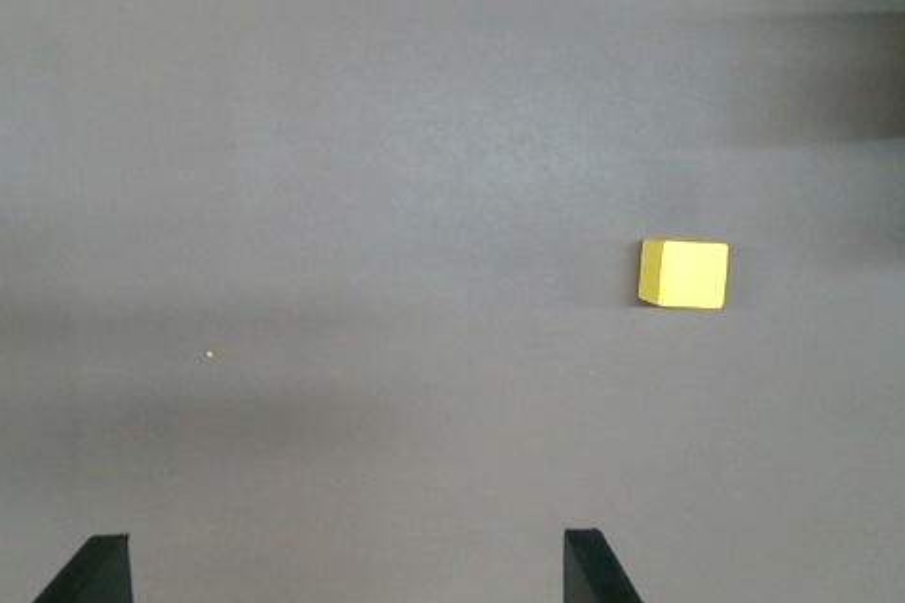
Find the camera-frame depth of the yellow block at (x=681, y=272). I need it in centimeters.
55.0 centimeters.
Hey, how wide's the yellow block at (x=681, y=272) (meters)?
0.062 meters.
